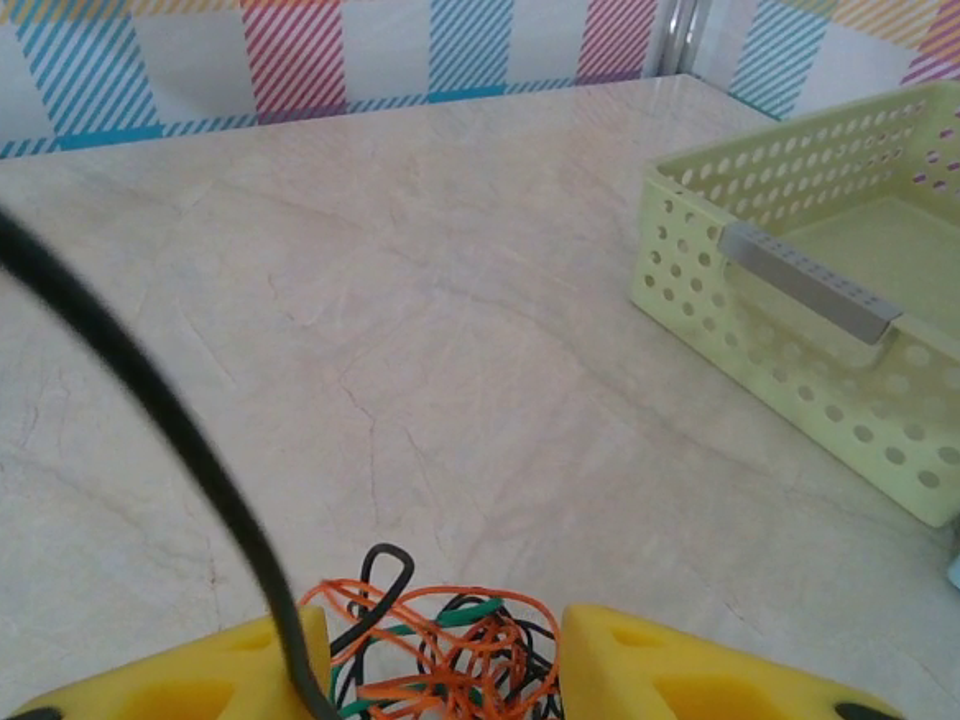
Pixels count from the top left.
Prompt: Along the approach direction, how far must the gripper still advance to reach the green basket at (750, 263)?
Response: 8.3 in

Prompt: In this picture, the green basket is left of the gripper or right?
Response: right

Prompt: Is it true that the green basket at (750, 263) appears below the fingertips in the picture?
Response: no

